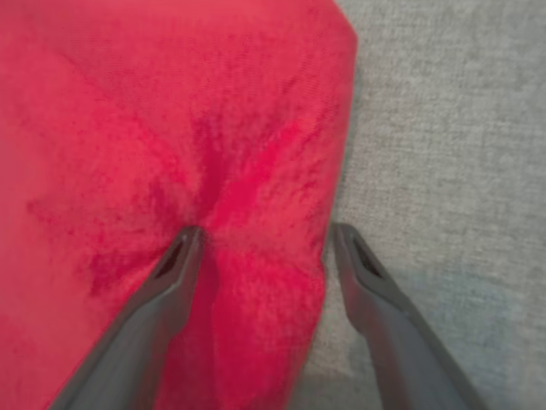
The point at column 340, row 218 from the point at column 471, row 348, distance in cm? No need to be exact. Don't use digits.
five centimetres
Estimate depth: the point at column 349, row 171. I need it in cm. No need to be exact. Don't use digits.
ten centimetres
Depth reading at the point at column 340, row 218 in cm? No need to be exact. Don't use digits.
ten centimetres
